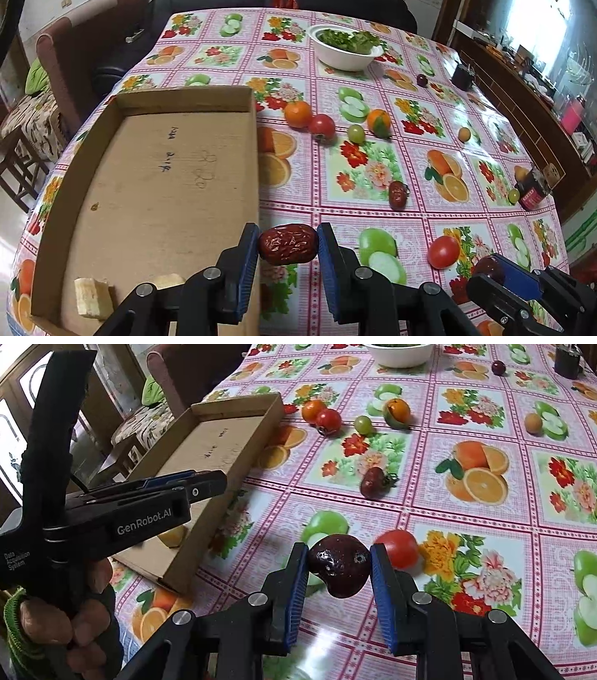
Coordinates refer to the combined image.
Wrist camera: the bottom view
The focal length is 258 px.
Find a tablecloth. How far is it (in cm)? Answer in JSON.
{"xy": [477, 539], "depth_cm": 18.5}
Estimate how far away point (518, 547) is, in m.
0.169
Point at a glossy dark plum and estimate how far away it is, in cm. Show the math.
Location: (341, 566)
Edge pixels: (322, 580), (362, 544)
Size in the image = sqrt((362 - 322)^2 + (580 - 544)^2) = 54 px
Actual size: about 2.5 cm
Distance from the camera = focal length * actual size / size in the image = 258 * 2.5 / 54 = 11.9 cm
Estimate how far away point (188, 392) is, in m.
1.260
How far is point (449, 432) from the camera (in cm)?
28.0
